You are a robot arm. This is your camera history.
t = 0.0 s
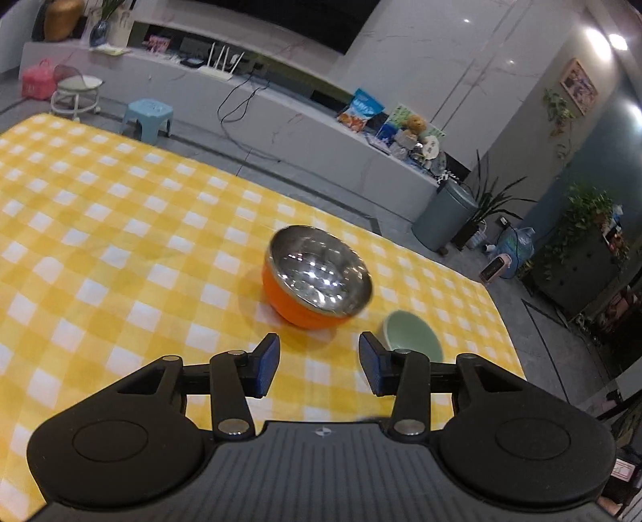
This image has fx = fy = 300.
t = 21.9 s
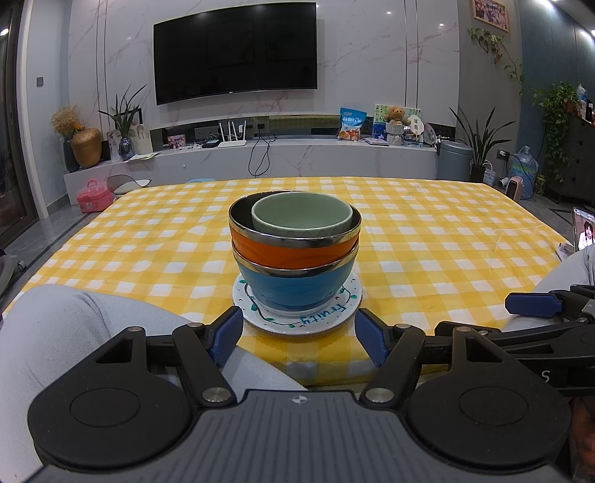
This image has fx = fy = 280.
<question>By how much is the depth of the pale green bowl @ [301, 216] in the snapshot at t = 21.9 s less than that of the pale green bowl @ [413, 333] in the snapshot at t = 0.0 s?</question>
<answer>7 centimetres</answer>
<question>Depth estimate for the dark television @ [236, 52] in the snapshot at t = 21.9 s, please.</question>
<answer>149 centimetres</answer>
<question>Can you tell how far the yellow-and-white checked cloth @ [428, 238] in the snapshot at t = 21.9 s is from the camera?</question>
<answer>46 centimetres</answer>
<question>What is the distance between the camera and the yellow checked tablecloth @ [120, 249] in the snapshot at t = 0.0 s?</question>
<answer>28 centimetres</answer>
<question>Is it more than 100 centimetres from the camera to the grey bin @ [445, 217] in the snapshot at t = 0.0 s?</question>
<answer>yep</answer>
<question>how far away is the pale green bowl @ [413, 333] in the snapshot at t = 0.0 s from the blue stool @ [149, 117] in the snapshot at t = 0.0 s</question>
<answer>128 centimetres</answer>
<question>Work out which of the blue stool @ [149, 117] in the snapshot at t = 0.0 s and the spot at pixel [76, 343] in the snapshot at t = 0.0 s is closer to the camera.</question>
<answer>the spot at pixel [76, 343] in the snapshot at t = 0.0 s</answer>
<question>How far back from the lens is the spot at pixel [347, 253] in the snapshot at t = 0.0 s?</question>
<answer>36 centimetres</answer>
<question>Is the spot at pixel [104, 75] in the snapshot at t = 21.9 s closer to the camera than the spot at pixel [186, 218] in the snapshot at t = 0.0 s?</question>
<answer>nope</answer>
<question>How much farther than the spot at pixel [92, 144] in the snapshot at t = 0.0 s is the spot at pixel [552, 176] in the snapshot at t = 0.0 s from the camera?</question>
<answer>141 centimetres</answer>
